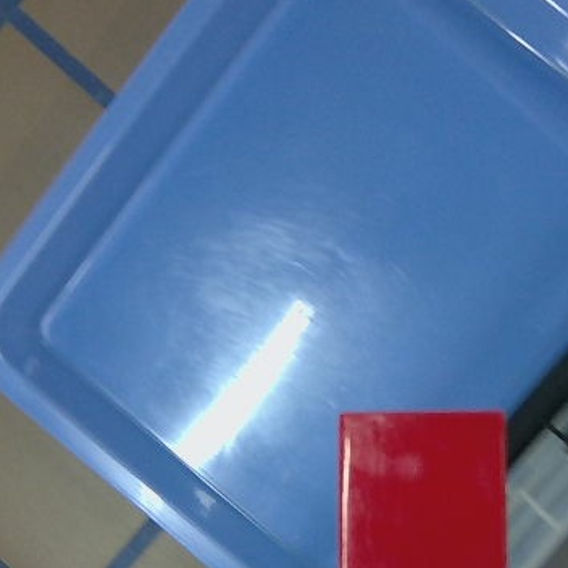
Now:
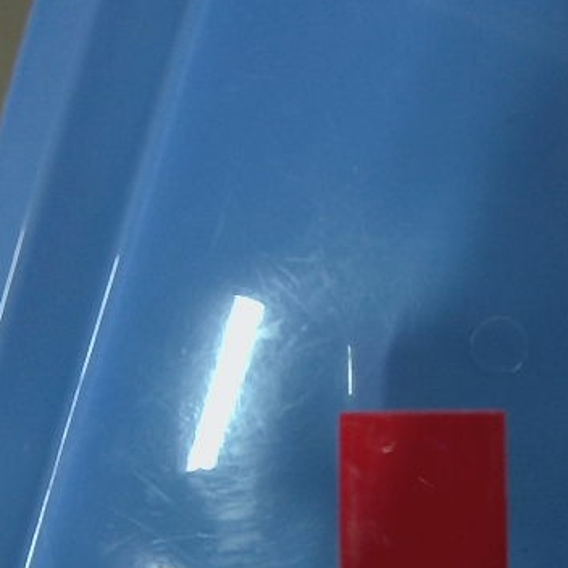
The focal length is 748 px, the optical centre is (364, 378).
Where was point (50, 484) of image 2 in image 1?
[137, 201]
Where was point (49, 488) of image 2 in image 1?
[136, 202]
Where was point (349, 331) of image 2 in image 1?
[313, 177]
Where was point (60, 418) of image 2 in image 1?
[156, 169]
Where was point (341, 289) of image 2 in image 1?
[316, 155]
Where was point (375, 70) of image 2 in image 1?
[371, 56]
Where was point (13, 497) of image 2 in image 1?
[119, 195]
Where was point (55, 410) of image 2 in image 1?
[156, 163]
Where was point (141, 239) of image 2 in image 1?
[230, 96]
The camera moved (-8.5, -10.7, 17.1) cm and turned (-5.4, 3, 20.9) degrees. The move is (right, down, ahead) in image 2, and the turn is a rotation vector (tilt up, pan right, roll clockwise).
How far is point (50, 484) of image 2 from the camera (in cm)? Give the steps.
Same point in image 1: (137, 201)
Lens distortion: small
Without the rotation = (137, 201) rotated by (5.4, -3, -20.9) degrees = (25, 227)
Parallax in y = 227 - 484 = -257 px
Pixels from centre = 227 - 378 = -151 px
Depth = (focal length * move down - pixels from centre * move ahead) / parallax = (748 * (-10.7) - (-151) * 17.1) / (-257) = (-8003.6 - (-2582.1)) / (-257) = -5421.5 / (-257) = 21.1 cm
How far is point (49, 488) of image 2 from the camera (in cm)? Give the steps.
Same point in image 1: (136, 202)
Lens distortion: small
Without the rotation = (136, 202) rotated by (5.4, -3, -20.9) degrees = (25, 228)
Parallax in y = 228 - 488 = -260 px
Pixels from centre = 228 - 378 = -150 px
Depth = (focal length * move down - pixels from centre * move ahead) / parallax = (748 * (-10.7) - (-150) * 17.1) / (-260) = (-8003.6 - (-2565)) / (-260) = -5438.6 / (-260) = 20.9 cm
